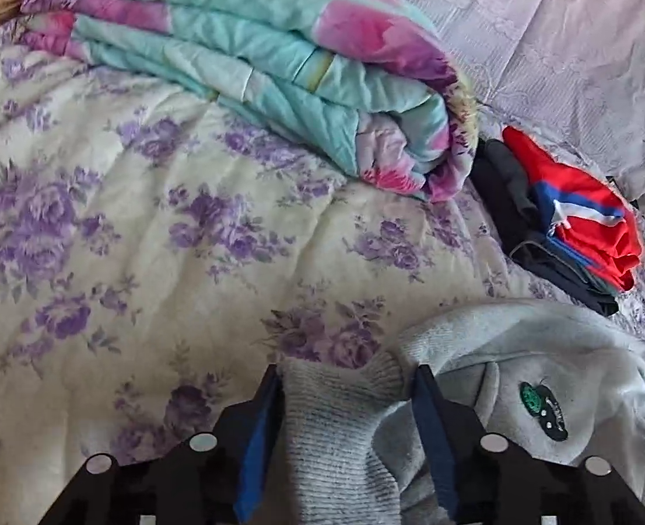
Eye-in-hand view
- how far away is the surface at column 57, row 194 from the camera in this shot
[1] 18.8 centimeters [2] 12.8 centimeters
- 2
- For this image, is the camera closer to the surface at column 294, row 18 or not, when compared with the surface at column 335, row 413?
[1] No [2] Yes
- 1
- Of the surface at column 196, row 400 and the surface at column 490, row 264, which one is farther from the camera?
[1] the surface at column 196, row 400 [2] the surface at column 490, row 264
- 2
